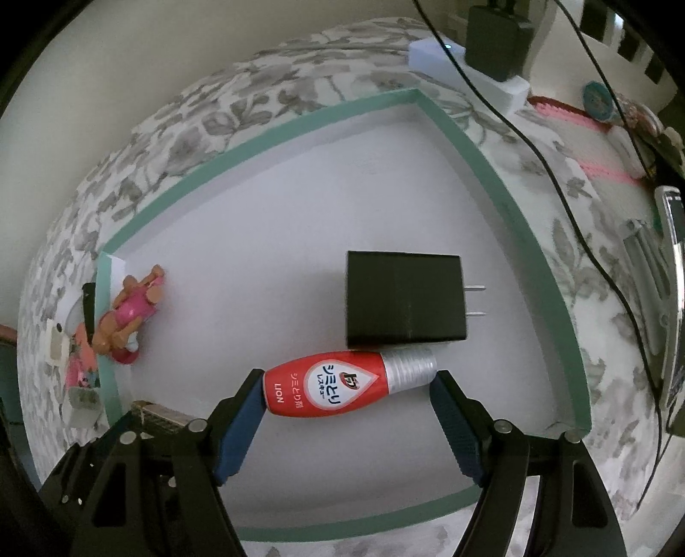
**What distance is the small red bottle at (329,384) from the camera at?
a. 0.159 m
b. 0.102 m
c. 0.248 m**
b.

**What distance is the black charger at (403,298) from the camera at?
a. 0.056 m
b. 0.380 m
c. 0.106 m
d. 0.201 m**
c.

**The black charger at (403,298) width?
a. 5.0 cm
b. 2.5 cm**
a.

